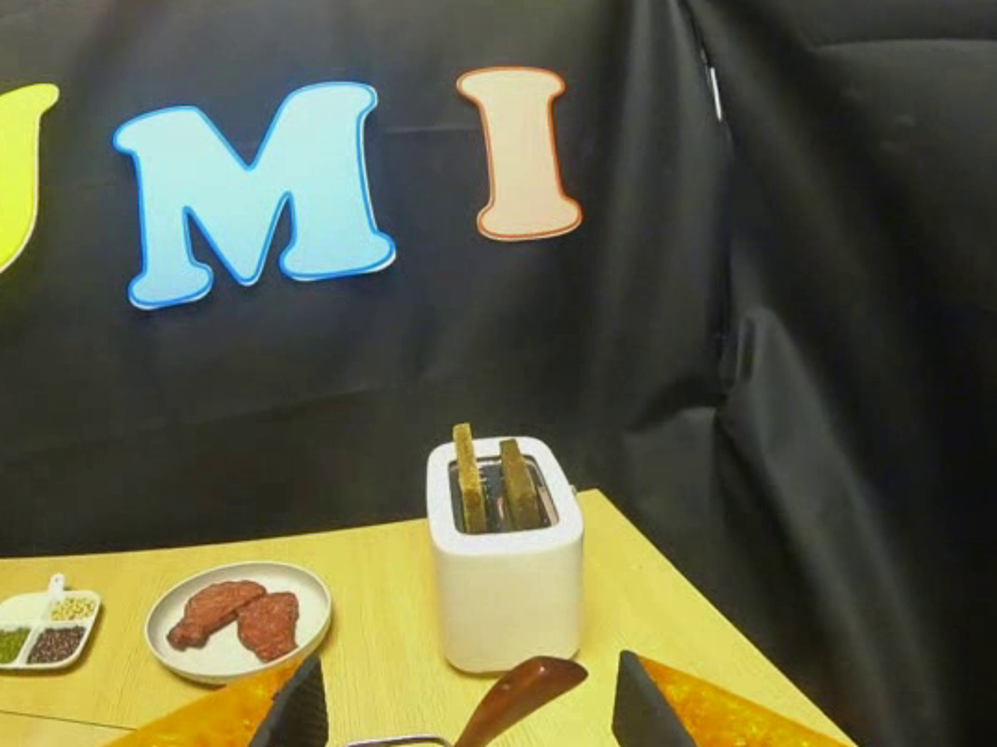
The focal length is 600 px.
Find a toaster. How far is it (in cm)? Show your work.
Pixel: (505, 558)
Edge pixels: (435, 560), (584, 543)
Size in the image = √((584 - 435)² + (560 - 543)²) = 150 px
Physical size ≈ 11.3 cm
Depth = focal length · physical size / size in the image = 600 · 11.3 / 150 = 45.2 cm
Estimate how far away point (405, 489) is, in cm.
86.4
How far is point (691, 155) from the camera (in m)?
0.836
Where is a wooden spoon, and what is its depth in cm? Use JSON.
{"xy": [515, 705], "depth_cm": 25.0}
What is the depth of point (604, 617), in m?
0.531
